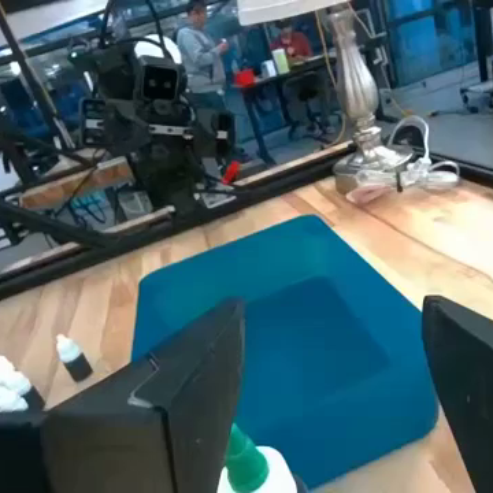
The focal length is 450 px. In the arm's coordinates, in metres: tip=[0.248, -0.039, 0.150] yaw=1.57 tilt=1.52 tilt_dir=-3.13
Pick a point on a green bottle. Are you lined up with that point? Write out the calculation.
Green bottle: at (255, 471)
Where the gripper would land if lowered straight down: below the image
Gap right in the image ≈ -0.047 m
Gap up in the image ≈ 0.017 m
Image right, in the arm's axes = (cos(yaw), sin(yaw)) = (cos(1.57), sin(1.57)) = (0.001, 1.000)
Image up, in the arm's axes = (-sin(yaw), cos(yaw)) = (-1.000, 0.001)
Move = gap right × image right + gap up × image up = -0.047 × (0.001, 1.000) + 0.017 × (-1.000, 0.001) = (-0.017, -0.047) m
New position = tip + move = (0.248, -0.039) + (-0.017, -0.047) = (0.231, -0.086) m
Length of the move = √((-0.017)² + (-0.047)²) = 0.050 m
Lined up (within 0.02 m)? 0.050 ≥ 0.02, so no
